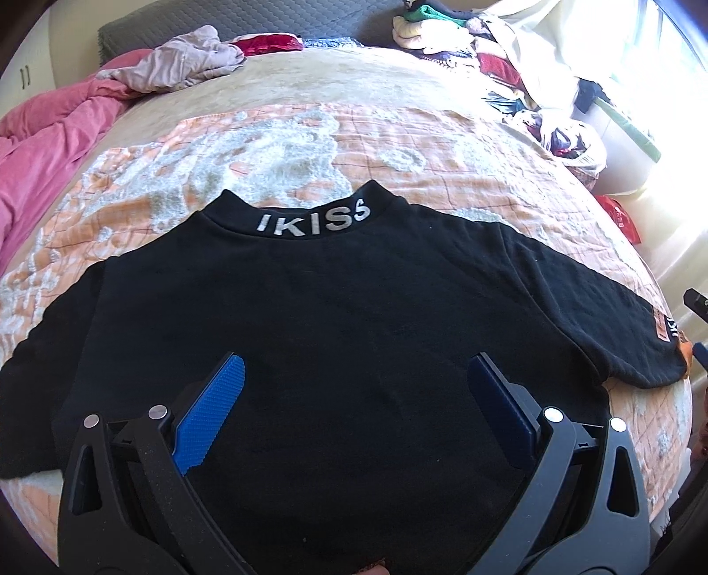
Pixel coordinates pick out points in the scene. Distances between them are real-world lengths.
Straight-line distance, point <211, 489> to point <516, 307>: 238 millimetres.
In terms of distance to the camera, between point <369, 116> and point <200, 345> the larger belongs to point <369, 116>.
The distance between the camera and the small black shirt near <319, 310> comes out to 170 millimetres.
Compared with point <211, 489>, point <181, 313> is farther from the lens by 56 millimetres.
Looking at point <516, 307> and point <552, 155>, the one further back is point <552, 155>.
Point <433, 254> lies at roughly 208 millimetres from the camera.
